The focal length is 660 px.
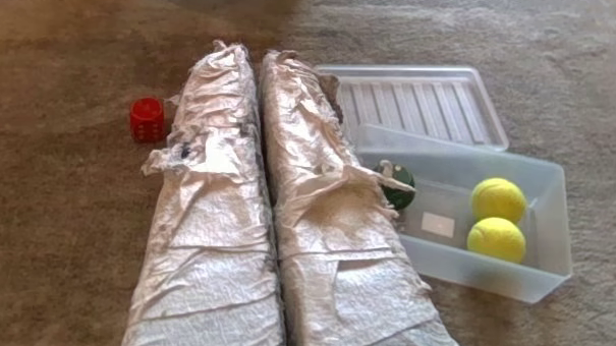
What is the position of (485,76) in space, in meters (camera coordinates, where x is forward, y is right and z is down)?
(1.137, 0.285, -0.162)

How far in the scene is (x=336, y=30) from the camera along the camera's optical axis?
3.836 feet

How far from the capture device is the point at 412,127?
102.8 cm

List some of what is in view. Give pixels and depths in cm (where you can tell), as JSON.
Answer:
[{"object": "clear box", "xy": [546, 240]}, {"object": "red die", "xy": [147, 118], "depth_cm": 91.6}]

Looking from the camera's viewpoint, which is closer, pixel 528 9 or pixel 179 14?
pixel 179 14

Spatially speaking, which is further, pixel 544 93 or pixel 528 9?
pixel 528 9

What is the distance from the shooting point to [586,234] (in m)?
0.95

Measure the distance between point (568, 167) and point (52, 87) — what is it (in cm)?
79.3

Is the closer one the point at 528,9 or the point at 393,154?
the point at 393,154

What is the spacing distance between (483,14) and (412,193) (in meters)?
0.51

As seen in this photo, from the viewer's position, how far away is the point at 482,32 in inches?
47.96

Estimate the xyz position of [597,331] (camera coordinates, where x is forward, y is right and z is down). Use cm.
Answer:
(85.7, 33.2, 18.3)

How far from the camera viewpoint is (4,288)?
77.1 centimetres

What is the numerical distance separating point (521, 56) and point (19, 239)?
872mm

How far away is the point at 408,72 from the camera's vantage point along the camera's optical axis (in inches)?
43.73

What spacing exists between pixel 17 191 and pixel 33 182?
25 mm

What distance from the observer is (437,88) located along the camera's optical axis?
1094mm

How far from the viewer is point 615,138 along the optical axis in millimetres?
1080
